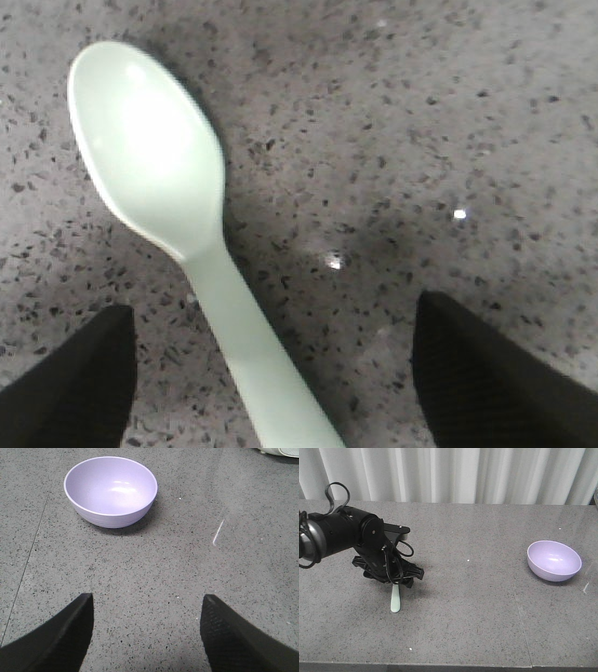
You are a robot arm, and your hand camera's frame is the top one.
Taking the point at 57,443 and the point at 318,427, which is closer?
the point at 57,443

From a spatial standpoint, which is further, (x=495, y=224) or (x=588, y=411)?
(x=495, y=224)

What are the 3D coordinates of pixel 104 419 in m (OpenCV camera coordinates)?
(-0.037, 0.038, 0.104)

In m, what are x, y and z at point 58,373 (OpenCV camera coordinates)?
(-0.038, 0.024, 0.084)

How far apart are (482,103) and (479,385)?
8.4cm

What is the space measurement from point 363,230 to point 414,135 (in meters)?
0.030

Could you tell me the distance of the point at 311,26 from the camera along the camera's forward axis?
5.75 inches

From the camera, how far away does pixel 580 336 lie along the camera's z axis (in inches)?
6.13

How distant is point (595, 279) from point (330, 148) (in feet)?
0.269

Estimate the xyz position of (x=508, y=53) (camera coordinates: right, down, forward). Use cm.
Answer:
(5.8, -4.7, 15.0)

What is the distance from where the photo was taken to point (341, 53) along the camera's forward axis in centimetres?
14.7

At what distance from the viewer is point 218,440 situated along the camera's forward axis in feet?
0.491

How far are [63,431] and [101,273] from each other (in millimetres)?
66

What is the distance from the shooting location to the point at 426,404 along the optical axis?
12.0 centimetres

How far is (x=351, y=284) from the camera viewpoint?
0.150m

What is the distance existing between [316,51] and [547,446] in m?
0.109

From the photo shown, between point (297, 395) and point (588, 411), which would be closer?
point (588, 411)

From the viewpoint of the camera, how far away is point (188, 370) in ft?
0.485

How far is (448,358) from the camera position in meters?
0.107

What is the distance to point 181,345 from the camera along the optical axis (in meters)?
0.147

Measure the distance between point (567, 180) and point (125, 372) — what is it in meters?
0.126
